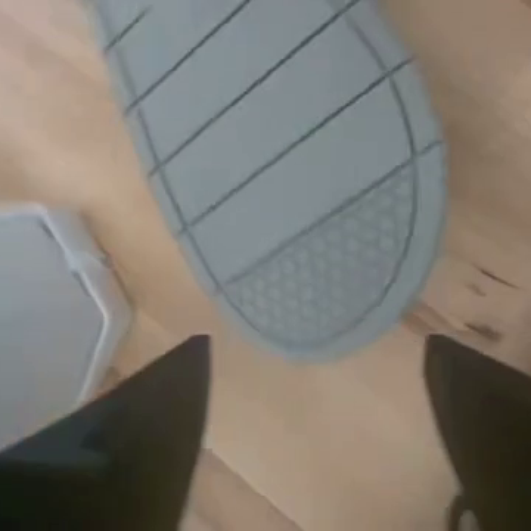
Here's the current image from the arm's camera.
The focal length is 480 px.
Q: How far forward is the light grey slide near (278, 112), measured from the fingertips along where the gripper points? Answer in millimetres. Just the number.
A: 70
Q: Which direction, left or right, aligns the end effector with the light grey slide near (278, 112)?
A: left
